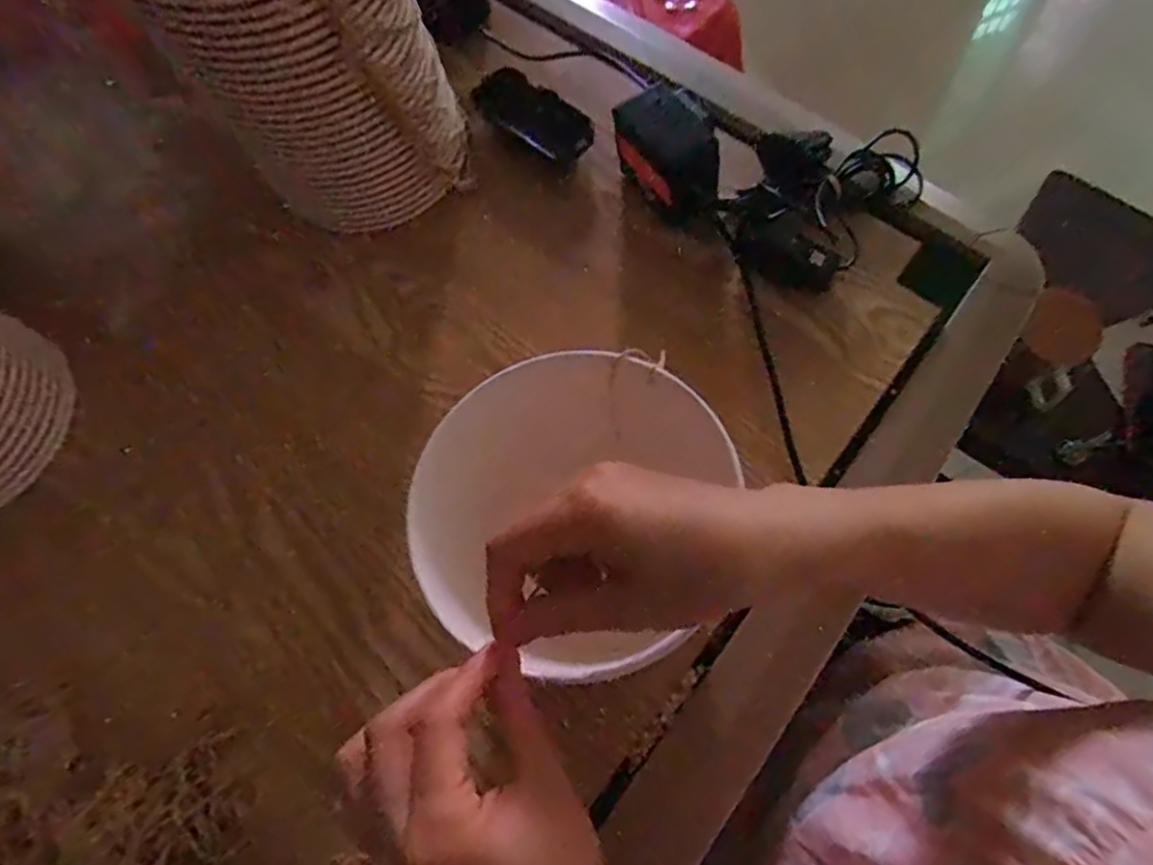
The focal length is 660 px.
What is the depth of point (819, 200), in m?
0.49
